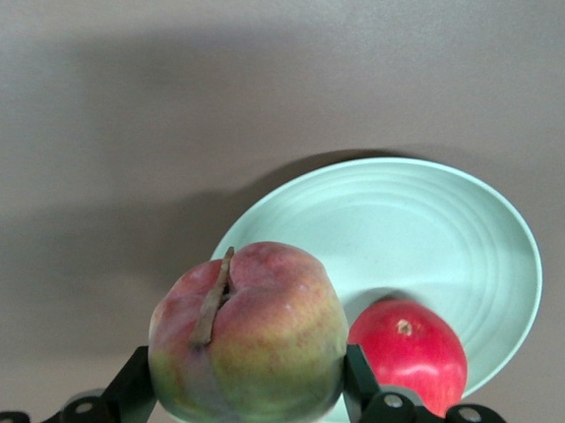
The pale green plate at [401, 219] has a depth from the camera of 24.0 cm.
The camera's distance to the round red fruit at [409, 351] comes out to 22.2 cm.
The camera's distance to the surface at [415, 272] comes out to 25.7 cm.
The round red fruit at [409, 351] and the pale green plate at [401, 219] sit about 7.9 cm from each other.
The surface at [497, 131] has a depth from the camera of 22.1 cm.
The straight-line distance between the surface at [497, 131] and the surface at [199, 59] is 17.3 cm.
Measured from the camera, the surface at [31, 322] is 27.7 cm away.
